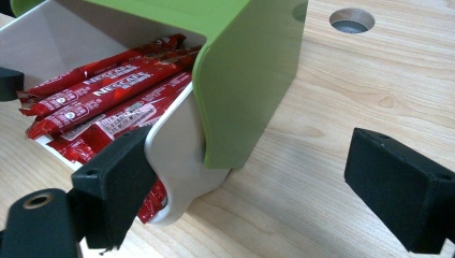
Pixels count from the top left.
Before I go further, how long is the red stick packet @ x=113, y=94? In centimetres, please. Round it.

12 centimeters.

